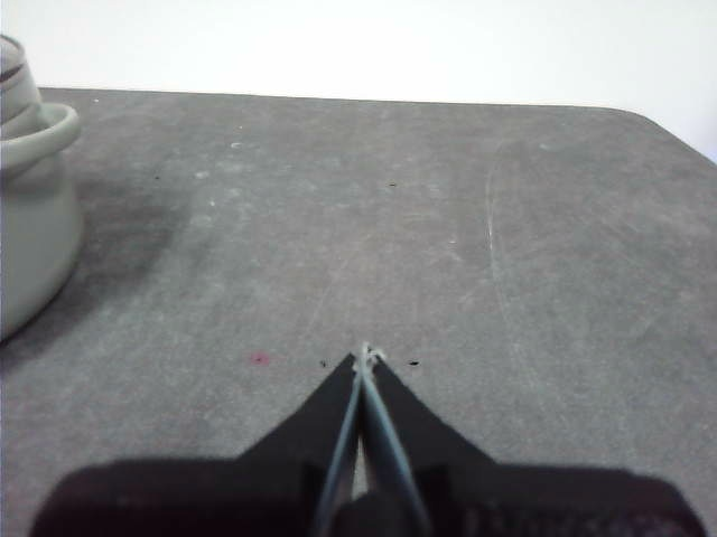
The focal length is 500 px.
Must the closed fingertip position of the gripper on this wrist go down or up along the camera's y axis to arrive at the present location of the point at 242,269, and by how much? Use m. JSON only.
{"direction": "up", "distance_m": 0.024}

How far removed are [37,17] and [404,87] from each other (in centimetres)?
48.9

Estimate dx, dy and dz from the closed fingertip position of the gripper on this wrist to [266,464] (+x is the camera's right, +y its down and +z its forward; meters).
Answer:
(-0.011, -0.004, -0.077)

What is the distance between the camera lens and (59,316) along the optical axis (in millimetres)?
312

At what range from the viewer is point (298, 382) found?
0.277m

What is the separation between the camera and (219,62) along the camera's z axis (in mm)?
686

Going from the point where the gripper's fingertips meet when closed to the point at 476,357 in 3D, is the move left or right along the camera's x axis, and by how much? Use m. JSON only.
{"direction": "right", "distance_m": 0.065}

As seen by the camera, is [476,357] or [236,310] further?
[236,310]

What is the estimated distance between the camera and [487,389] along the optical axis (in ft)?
0.912

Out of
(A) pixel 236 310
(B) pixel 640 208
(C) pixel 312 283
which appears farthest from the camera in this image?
(B) pixel 640 208

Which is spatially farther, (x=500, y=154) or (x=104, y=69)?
(x=104, y=69)

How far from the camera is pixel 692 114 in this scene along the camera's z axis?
727 millimetres

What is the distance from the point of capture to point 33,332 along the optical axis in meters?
0.299

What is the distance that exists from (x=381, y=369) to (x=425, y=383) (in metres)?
0.172

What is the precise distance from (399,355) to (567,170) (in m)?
0.339

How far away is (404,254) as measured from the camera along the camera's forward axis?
38.9 centimetres

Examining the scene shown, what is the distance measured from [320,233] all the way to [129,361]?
0.177 m

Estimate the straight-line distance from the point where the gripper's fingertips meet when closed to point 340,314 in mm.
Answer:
192

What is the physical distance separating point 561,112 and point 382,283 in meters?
0.486

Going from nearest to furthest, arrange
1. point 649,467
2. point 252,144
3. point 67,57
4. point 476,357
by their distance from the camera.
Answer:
1. point 649,467
2. point 476,357
3. point 252,144
4. point 67,57

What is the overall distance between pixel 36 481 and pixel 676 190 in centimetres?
55.6

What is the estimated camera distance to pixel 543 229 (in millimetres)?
428

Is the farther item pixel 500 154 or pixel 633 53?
pixel 633 53

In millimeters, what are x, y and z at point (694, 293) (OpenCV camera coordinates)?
(231, 19, 358)

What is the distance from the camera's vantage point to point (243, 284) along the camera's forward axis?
348 millimetres

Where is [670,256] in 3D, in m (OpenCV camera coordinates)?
(0.237, -0.008, 0.398)

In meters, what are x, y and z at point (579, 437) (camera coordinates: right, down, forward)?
(0.106, 0.086, 0.254)
